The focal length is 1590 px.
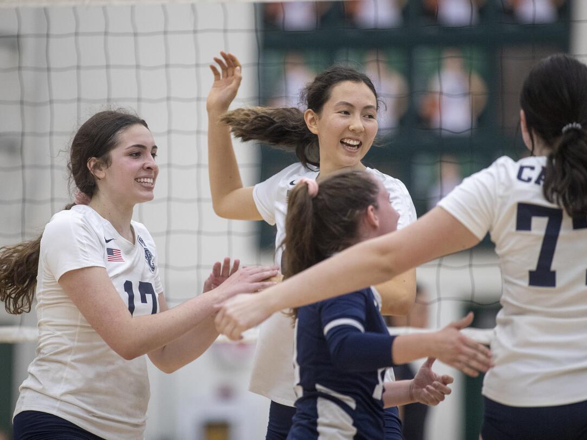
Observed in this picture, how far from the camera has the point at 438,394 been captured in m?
4.54

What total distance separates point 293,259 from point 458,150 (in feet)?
30.2

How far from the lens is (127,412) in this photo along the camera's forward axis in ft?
16.9

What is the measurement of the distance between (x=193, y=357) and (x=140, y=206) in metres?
9.33

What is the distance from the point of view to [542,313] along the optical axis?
11.8 ft

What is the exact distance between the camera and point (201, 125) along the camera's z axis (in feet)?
50.8

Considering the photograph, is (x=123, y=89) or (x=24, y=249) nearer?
(x=24, y=249)

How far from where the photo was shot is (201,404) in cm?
1378

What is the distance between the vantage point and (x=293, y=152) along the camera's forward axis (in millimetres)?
6551

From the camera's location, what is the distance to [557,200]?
3528 mm

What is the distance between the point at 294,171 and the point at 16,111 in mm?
10406

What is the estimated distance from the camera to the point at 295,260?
4168 mm

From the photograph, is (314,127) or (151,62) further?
(151,62)

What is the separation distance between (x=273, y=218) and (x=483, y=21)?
26.7ft

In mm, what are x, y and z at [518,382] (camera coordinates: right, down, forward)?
(506, 365, 3560)

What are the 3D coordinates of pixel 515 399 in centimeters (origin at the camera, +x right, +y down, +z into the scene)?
(50, 40, 357)

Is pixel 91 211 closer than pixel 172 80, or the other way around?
pixel 91 211

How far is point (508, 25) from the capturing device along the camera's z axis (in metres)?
13.4

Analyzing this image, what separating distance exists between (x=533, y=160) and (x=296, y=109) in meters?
2.55

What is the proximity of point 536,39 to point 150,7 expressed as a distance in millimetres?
3943

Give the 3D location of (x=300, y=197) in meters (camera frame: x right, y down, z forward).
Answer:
(0.02, -0.06, 4.13)
